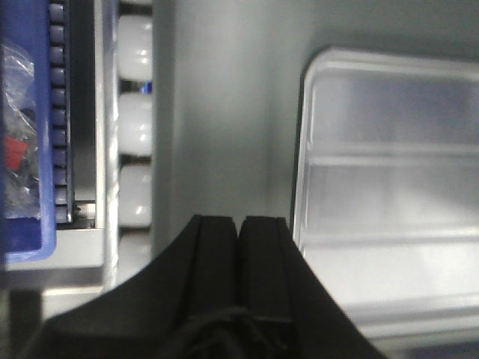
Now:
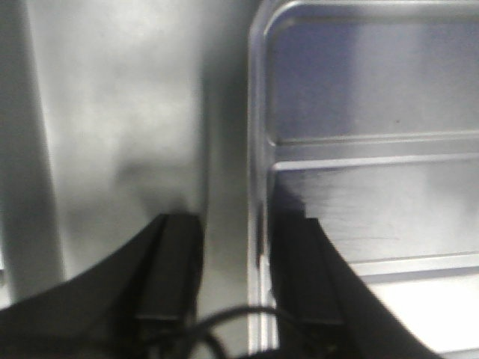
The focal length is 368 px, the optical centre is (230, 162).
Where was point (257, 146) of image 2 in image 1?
[298, 147]
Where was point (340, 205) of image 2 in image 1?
[343, 190]
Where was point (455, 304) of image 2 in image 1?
[413, 263]
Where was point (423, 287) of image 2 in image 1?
[392, 249]
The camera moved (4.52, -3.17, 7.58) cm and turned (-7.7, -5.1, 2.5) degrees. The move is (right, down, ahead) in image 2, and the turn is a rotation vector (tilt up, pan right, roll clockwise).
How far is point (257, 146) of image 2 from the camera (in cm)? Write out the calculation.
Same point in image 1: (298, 147)
Lens distortion: small
Corrected for the turn = (298, 147) rotated by (7.7, 5.1, -2.5) degrees = (332, 92)
Shift in x = 332 - 257 = 75 px
Pixels from centre = 332 - 230 = 102 px
Depth = (focal length * move right - pixels from centre * move ahead) / shift = (368 * 4.52 - 102 * 7.58) / 75 = (1663.36 - 773.16) / 75 = 890.2 / 75 = 11.9 cm
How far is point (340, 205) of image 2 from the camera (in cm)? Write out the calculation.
Same point in image 1: (343, 190)
Lens distortion: small
Corrected for the turn = (343, 190) rotated by (7.7, 5.1, -2.5) degrees = (380, 135)
Shift in y = 135 - 205 = -70 px
Pixels from centre = 135 - 162 = -27 px
Depth = (focal length * move down - pixels from centre * move ahead) / shift = (368 * (-3.17) - (-27) * 7.58) / (-70) = (-1166.56 - (-204.66)) / (-70) = -961.9 / (-70) = 13.7 cm
